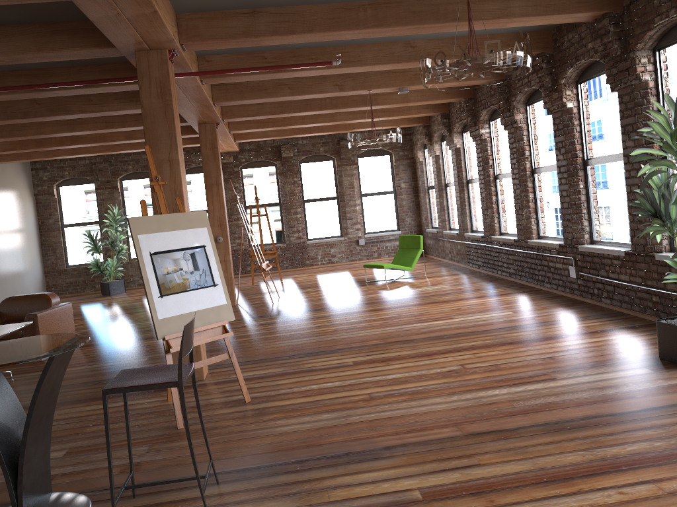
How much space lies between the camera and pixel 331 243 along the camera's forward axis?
1485 cm

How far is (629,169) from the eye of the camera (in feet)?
20.0

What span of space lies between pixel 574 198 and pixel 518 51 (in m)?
3.85

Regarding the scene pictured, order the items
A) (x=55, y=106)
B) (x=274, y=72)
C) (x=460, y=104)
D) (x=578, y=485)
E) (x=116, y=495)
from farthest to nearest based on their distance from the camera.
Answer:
(x=460, y=104)
(x=55, y=106)
(x=274, y=72)
(x=116, y=495)
(x=578, y=485)

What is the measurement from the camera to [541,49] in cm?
726

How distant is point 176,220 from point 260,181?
10.2 m

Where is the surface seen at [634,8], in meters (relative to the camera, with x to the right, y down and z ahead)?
(2.85, -2.11, 5.65)

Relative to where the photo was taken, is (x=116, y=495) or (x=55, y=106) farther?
(x=55, y=106)

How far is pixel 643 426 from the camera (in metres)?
3.45

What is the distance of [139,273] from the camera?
47.1ft

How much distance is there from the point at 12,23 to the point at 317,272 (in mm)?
9314

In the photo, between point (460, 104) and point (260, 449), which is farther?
point (460, 104)

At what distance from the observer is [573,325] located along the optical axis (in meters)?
6.06

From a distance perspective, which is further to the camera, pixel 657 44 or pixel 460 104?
pixel 460 104

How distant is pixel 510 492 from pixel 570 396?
143 centimetres

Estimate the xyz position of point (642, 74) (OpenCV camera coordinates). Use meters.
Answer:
(2.98, -1.49, 5.73)

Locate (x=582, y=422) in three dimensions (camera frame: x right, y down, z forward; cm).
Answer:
(150, 121, 360)

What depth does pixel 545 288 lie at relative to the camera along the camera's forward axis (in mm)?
8284

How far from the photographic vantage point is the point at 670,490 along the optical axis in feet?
8.98

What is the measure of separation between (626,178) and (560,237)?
79.9 inches

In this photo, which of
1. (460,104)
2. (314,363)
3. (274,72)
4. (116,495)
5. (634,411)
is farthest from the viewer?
(460,104)

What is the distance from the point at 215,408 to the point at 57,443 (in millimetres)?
1127

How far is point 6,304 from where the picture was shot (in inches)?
307
